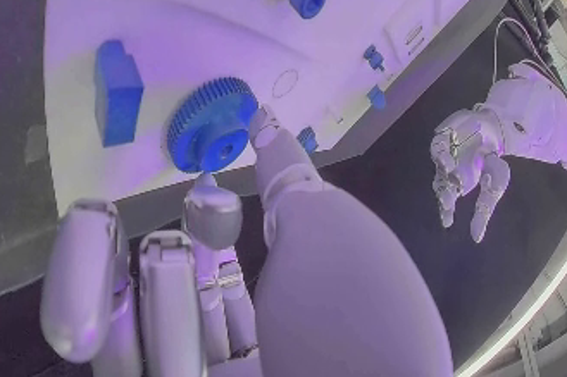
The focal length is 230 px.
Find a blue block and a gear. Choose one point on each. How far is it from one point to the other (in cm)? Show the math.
Blue block: pixel (119, 90), depth: about 5.7 cm
Gear: pixel (216, 123), depth: about 12.2 cm
Difference across the image: about 1.9 cm
Depth difference = 12.2 - 5.7 = 6.5 cm
Straight-line distance = sqrt(difference across the image^2 + depth difference^2) = sqrt(1.9^2 + 6.5^2) = 6.8 cm
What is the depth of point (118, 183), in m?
0.130
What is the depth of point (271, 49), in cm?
12.2
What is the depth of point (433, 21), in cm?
19.4
